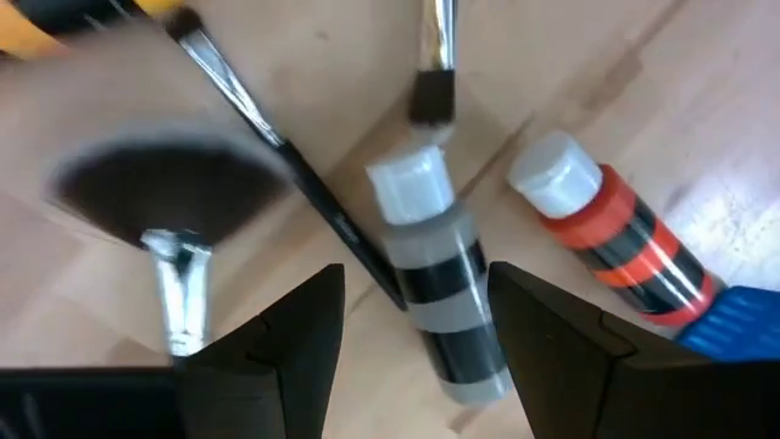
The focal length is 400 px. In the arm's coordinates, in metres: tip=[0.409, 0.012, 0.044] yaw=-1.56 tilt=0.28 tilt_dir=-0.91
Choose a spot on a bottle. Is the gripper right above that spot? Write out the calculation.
Bottle: pixel (432, 243)
Where the gripper would land: (405, 258)
Offset right in the picture ≈ 0.008 m
Offset up in the picture ≈ 0.006 m
Picture right, in the arm's axes = (cos(yaw), sin(yaw)) = (cos(-1.56), sin(-1.56)) = (0.011, -1.000)
Picture up, in the arm's axes = (-sin(yaw), cos(yaw)) = (1.000, 0.011)
Move = offset right * picture right + offset up * picture up = 0.008 * (0.011, -1.000) + 0.006 * (1.000, 0.011) = (0.006, -0.008) m
New position = tip + move = (0.409, 0.012) + (0.006, -0.008) = (0.415, 0.004) m
Distance to move = sqrt(0.006^2 + (-0.008)^2) = 0.010 m
Lined up (within 0.02 m)? 0.010 < 0.02, so yes
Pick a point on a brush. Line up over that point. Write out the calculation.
Brush: pixel (185, 28)
Where the gripper would land: (405, 258)
Offset right in the picture ≈ -0.066 m
Offset up in the picture ≈ 0.074 m
Picture right, in the arm's axes = (cos(yaw), sin(yaw)) = (cos(-1.56), sin(-1.56)) = (0.011, -1.000)
Picture up, in the arm's axes = (-sin(yaw), cos(yaw)) = (1.000, 0.011)
Move = offset right * picture right + offset up * picture up = -0.066 * (0.011, -1.000) + 0.074 * (1.000, 0.011) = (0.073, 0.067) m
New position = tip + move = (0.409, 0.012) + (0.073, 0.067) = (0.482, 0.079) m
Distance to move = sqrt(0.073^2 + 0.067^2) = 0.099 m
Lined up before moving (within 0.02 m)? 0.099 >= 0.02, so no
